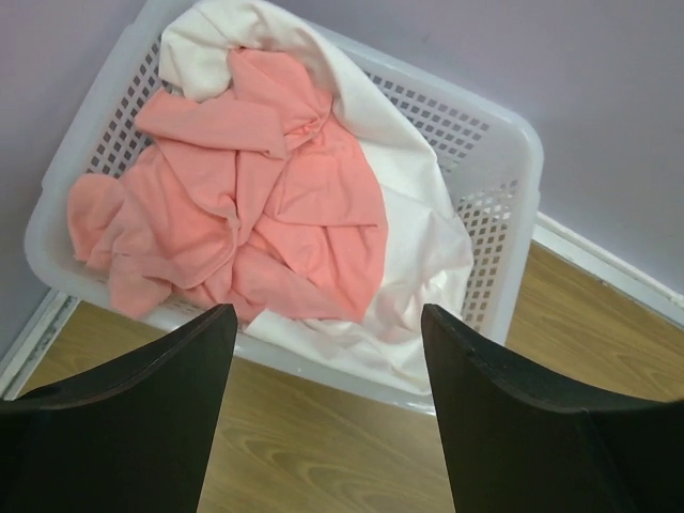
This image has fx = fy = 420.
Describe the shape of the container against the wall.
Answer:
It is a rectangle with rounded corners.
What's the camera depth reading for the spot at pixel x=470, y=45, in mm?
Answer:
Roughly 317 mm.
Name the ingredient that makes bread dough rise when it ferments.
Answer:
Yeast
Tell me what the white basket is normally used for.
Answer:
It is normally used for holding or carrying things such as laundry.
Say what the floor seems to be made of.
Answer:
Wood or wood-look laminate
